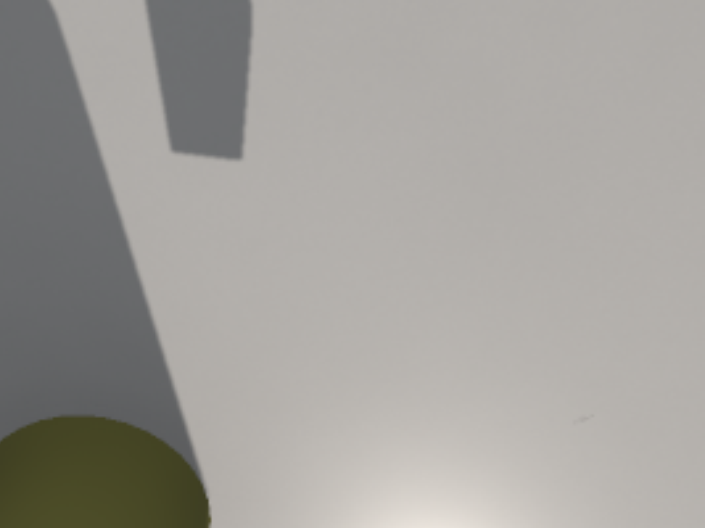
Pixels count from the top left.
<question>Along the viewing direction, how far away is pixel (254, 492)? A rough figure will do.</question>
<answer>0.15 meters.</answer>
<question>Tell which is farther away: pixel (653, 431) or pixel (117, 151).</question>
<answer>Pixel (653, 431).</answer>
<question>Quick one: depth of pixel (703, 476)? A rough figure will do.</question>
<answer>0.15 meters.</answer>
